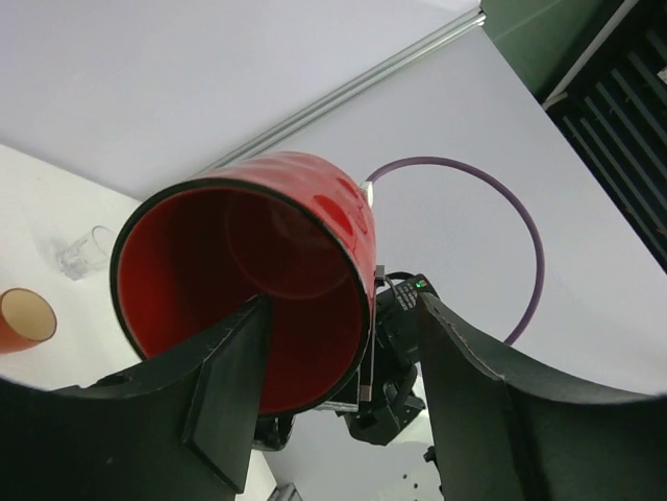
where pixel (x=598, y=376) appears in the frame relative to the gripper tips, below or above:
below
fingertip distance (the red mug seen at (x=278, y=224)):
2.2 in
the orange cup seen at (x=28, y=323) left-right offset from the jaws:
12.9 in to the left
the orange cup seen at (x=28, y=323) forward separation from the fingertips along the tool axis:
5.1 in
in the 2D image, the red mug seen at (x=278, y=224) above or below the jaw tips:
above
